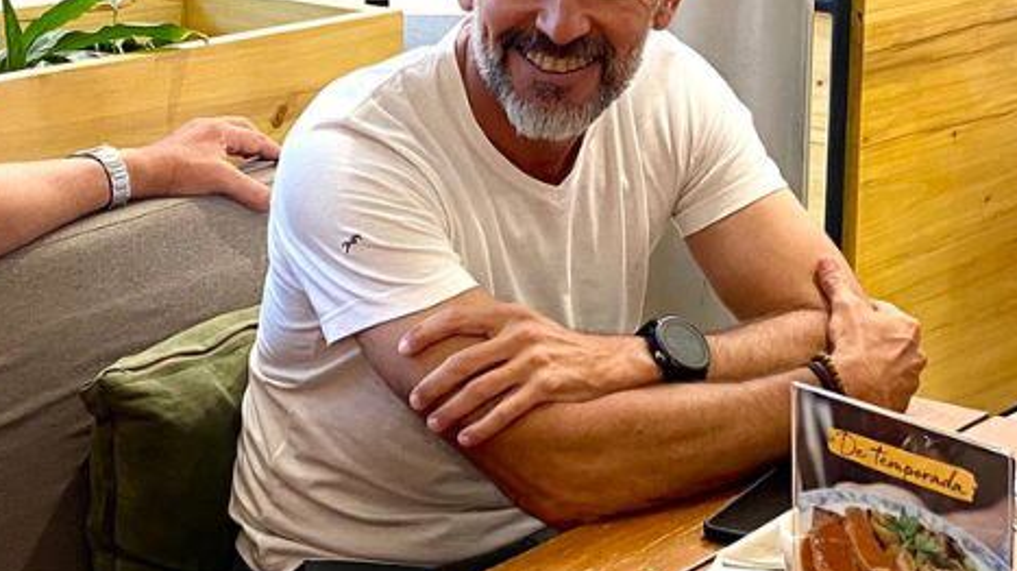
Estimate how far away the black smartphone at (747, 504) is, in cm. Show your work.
Edge pixels: (703, 538), (791, 479)
Physical size across the view: about 10.9 cm
Size in pixels = sqrt((791 - 703)^2 + (538 - 479)^2) = 106 px
Focal length: about 2010 px
Distance = focal length * physical size / size in pixels = 2010 * 10.9 / 106 = 206.7 cm
